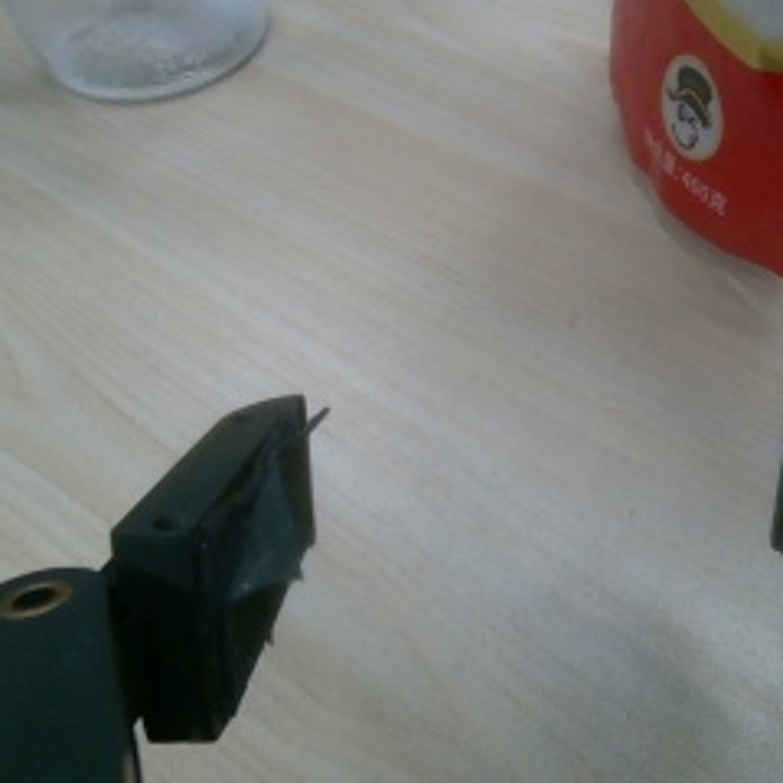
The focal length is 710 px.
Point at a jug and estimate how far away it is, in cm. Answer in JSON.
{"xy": [138, 40], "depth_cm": 23.8}
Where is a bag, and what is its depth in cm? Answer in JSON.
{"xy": [761, 125], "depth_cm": 14.2}
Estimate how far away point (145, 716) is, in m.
0.07
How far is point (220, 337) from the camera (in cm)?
17.7
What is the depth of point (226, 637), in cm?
7.0
